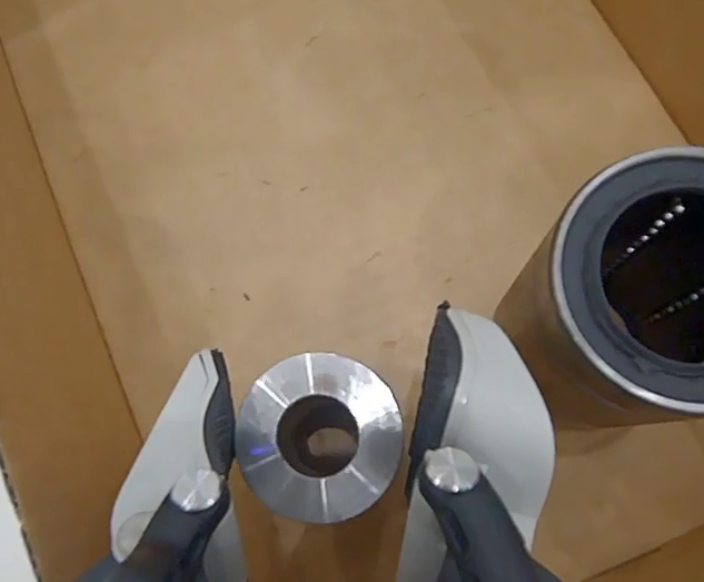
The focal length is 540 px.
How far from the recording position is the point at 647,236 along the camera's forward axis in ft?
0.384

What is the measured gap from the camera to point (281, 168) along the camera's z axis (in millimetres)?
190

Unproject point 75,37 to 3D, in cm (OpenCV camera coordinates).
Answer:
(-11.0, -9.9, 21.4)

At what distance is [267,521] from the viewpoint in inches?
6.20

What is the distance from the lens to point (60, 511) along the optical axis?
11.4 cm

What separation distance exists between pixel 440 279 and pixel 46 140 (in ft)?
0.511

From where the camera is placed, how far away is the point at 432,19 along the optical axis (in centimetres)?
20.0

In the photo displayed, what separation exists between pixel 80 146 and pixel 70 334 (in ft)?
0.265

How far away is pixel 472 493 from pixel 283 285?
0.365 feet

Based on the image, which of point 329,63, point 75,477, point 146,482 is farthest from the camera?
point 329,63

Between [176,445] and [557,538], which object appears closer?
[176,445]

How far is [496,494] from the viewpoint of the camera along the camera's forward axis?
8.3cm

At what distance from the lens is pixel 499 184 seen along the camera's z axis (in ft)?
0.592

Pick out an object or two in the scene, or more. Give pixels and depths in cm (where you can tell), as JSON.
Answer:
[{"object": "steel collar", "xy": [320, 440]}, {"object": "linear bearing", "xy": [692, 287], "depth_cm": 11.9}]

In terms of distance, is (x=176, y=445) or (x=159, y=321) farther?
(x=159, y=321)

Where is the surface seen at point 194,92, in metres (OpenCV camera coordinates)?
(-0.059, -0.072, 0.202)

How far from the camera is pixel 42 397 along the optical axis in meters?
0.129

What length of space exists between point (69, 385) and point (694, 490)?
0.183 m
